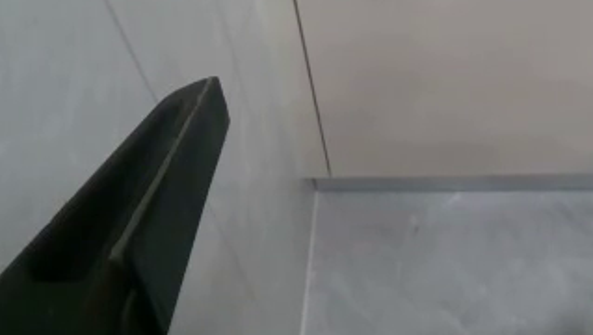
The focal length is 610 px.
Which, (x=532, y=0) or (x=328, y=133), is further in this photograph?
(x=328, y=133)

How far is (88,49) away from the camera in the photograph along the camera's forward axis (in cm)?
31.0

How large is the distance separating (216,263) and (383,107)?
0.235 meters

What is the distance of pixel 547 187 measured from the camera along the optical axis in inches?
31.01

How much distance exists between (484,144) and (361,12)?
232 mm

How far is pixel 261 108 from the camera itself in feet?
1.860

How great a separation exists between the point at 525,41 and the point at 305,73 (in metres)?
0.209

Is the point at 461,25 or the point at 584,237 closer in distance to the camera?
the point at 461,25

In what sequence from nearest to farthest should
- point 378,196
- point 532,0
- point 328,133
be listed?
point 532,0 → point 328,133 → point 378,196

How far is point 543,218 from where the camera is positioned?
76.4 cm

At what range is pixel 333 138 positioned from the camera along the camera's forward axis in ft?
2.174

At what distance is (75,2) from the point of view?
0.297 meters

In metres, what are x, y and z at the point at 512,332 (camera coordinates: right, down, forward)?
(0.254, 0.194, 0.691)

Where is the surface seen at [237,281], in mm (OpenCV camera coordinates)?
(-46, 94, 529)

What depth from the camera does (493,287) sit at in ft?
2.379

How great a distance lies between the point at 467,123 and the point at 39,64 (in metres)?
0.450

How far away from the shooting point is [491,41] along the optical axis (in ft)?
1.721

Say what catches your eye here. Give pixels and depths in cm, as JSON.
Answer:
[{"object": "grey floor", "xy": [560, 319], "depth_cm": 68.8}]
